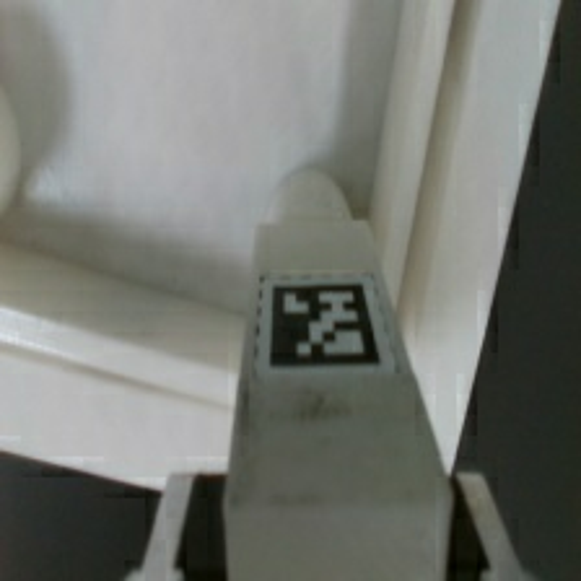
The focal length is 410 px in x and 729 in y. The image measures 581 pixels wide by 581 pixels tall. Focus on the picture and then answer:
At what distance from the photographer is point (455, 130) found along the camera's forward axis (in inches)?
4.40

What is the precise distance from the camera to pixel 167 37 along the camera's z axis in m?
0.13

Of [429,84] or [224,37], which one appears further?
[224,37]

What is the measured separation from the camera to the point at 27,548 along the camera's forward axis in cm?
17.2

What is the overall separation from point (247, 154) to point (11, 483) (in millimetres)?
123

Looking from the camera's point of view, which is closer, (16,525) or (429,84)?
(429,84)

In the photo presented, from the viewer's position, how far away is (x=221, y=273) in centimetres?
14.5

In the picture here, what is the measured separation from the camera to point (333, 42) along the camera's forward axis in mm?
131

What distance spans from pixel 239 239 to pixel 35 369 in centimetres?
6.6

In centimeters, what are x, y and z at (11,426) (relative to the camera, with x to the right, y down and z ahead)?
(-8.8, 2.5, 12.7)

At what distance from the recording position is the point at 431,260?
0.12m

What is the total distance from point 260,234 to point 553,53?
0.353 feet

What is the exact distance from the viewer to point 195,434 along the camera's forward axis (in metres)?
0.13

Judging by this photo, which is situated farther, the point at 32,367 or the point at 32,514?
the point at 32,514

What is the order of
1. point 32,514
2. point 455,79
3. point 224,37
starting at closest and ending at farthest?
point 455,79, point 224,37, point 32,514

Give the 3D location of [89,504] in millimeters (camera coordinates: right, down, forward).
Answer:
(-84, 50, 168)

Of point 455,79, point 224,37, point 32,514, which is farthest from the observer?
point 32,514

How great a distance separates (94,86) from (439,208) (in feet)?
0.36

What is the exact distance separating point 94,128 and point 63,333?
0.127 ft

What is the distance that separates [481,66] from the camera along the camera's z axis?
10.8 cm

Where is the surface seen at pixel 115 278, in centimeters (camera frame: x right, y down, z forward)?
(-6.3, -0.1, 14.4)

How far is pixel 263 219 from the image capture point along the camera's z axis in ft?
0.47

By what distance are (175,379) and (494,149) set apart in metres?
0.10
